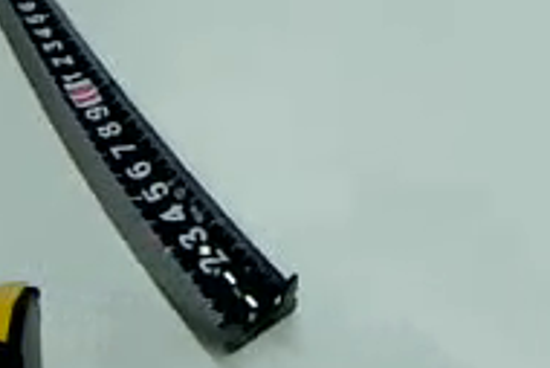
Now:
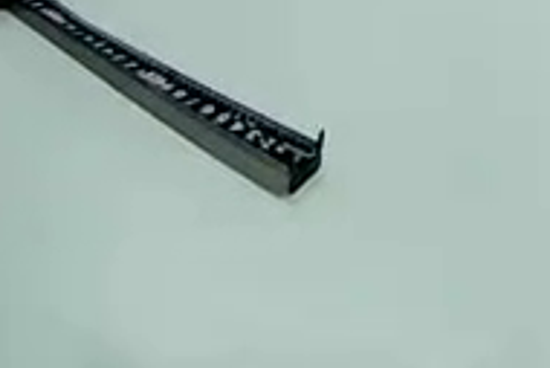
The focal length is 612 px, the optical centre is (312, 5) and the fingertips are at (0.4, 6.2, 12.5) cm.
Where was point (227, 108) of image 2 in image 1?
[169, 174]
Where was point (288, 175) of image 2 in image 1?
[227, 328]
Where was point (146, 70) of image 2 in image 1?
[79, 76]
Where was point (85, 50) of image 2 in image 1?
[19, 26]
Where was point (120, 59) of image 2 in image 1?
[53, 48]
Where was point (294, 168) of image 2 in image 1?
[243, 319]
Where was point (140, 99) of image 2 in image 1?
[63, 123]
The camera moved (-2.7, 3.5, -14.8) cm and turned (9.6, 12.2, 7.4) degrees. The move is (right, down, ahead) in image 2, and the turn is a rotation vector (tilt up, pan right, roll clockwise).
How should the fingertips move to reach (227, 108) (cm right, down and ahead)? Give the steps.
Match in image 1: (169, 174)
Lens distortion: small
With the camera's turn undone = (169, 174) rotated by (-9.6, -12.2, -7.4) degrees = (41, 339)
Shift in y = 339 - 108 = 231 px
Pixels from centre = 339 - 5 = 334 px
Depth = (focal length · move down - pixels from centre · move ahead) / shift = (612 · 3.5 - 334 · (-14.8)) / 231 = (2142 - (-4943.2)) / 231 = 7085.2 / 231 = 30.7 cm
Right of the camera ≈ -4.3 cm
Down from the camera ≈ 5.3 cm
From the fingertips = (right, down, depth) - fingertips = (-4.3, 5.3, 30.7) - (0.4, 6.2, 12.5) = (-4.7, -0.9, 18.2) cm
Between the fingers? no
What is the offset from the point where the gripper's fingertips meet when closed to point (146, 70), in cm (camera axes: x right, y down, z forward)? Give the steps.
Match in image 1: (79, 76)
Lens distortion: large, but it mostly cancels out here
With the camera's turn undone = (79, 76) rotated by (-9.6, -12.2, -7.4) degrees = (-79, 242)
Shift in x = -79 - 146 = -225 px
Pixels from centre = -79 - 312 = -391 px
Depth = (focal length · move right - pixels from centre · move ahead) / shift = (612 · (-2.7) - (-391) · (-14.8)) / (-225) = (-1652.4 - 5786.8) / (-225) = -7439.2 / (-225) = 33.1 cm
Right of the camera ≈ -9.3 cm
Down from the camera ≈ 3.7 cm
From the fingertips = (right, down, depth) - fingertips = (-9.3, 3.7, 33.1) - (0.4, 6.2, 12.5) = (-9.7, -2.5, 20.6) cm
Between the fingers? no
